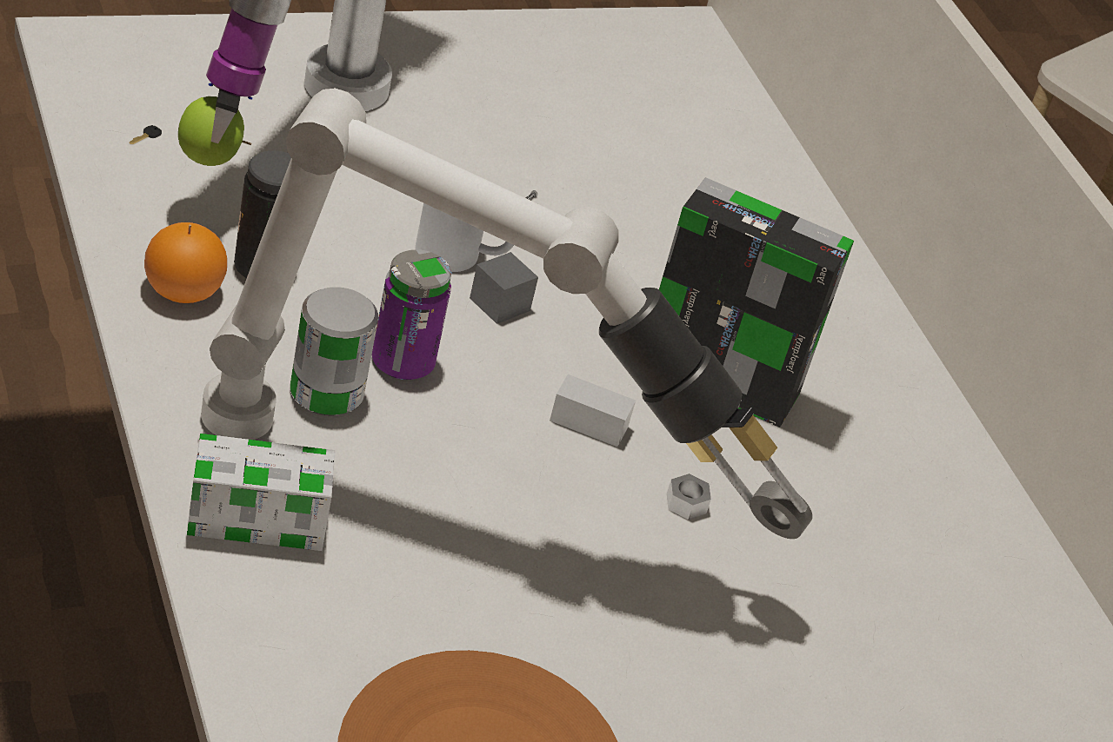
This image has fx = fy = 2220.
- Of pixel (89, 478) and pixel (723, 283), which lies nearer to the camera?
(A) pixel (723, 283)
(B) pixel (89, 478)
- (A)
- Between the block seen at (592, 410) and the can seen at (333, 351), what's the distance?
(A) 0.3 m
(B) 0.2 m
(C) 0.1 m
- (A)
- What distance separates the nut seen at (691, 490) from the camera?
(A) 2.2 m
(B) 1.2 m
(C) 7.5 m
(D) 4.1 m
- (A)
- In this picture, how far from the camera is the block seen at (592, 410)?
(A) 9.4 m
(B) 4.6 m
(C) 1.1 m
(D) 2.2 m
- (D)
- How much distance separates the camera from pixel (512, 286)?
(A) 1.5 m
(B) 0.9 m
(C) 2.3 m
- (C)
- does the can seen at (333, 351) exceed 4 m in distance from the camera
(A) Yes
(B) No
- (B)
